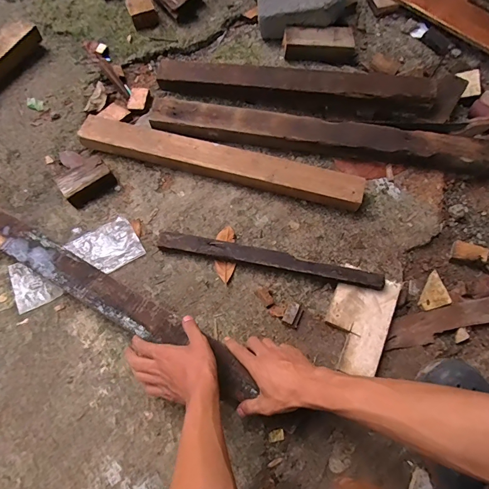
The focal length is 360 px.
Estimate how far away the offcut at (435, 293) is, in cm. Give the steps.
Edges: (432, 271), (448, 304)
Physical size ≈ 6.8 cm
Size in the image = sqrt((448 - 432)^2 + (304 - 271)^2) = 37 px
Distance = focal length * physical size / size in the image = 360 * 6.8 / 37 = 66.2 cm
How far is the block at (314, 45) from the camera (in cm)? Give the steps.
Edges: (282, 45), (355, 45)
Physical size ≈ 16.9 cm
Size in the image = 355 - 282 = 73 px
Distance = focal length * physical size / size in the image = 360 * 16.9 / 73 = 83.3 cm
